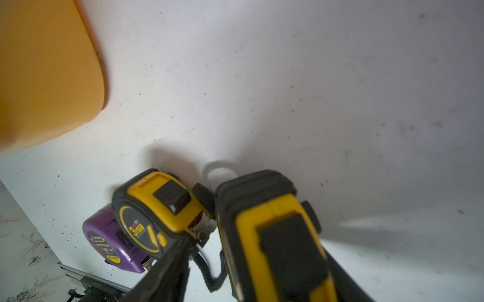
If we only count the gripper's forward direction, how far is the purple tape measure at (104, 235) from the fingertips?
42 millimeters

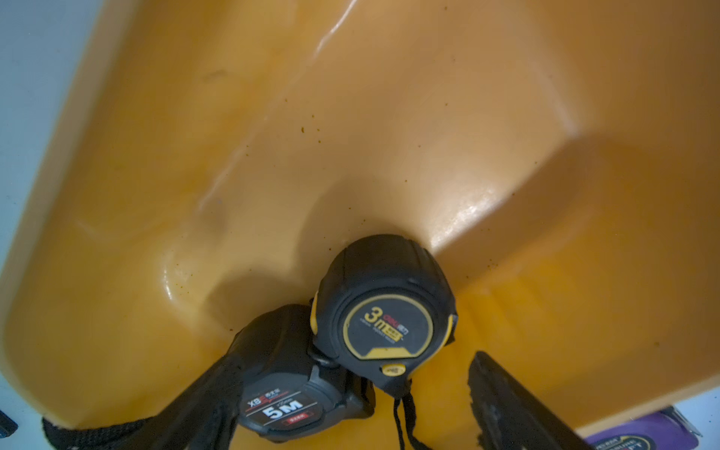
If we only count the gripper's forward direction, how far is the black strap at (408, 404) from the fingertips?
11 millimeters

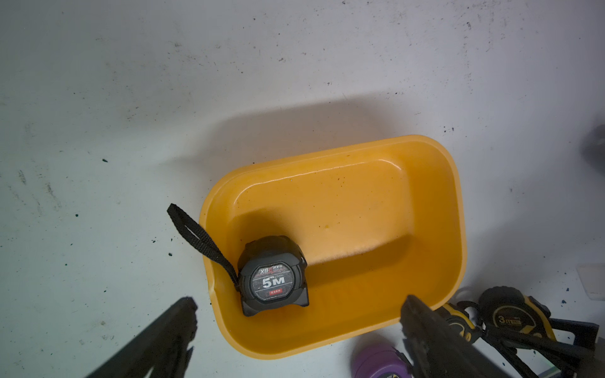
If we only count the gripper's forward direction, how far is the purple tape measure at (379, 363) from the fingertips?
79 millimeters

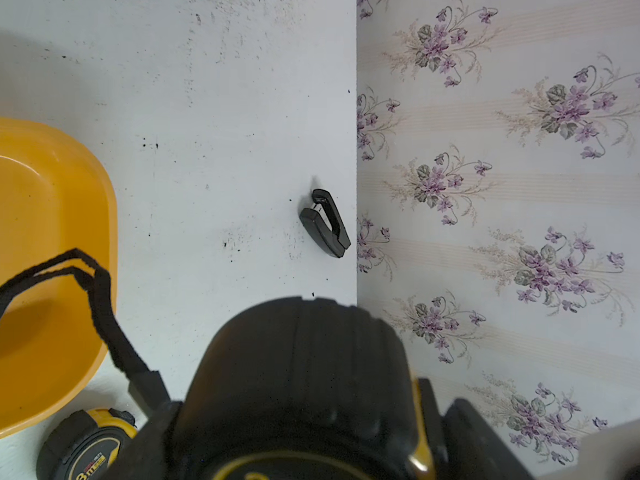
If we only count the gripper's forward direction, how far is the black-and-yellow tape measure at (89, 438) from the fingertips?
108 millimeters

